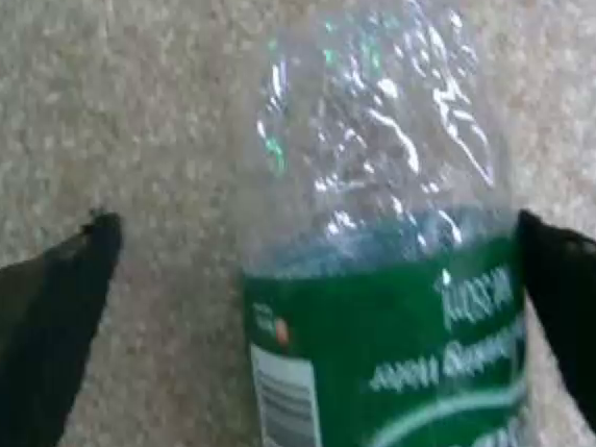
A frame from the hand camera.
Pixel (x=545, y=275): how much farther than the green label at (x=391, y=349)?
0.021 m
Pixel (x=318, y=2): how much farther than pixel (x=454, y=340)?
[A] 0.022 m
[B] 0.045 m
B
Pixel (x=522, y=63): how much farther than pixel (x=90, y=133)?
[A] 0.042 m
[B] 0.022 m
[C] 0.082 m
A
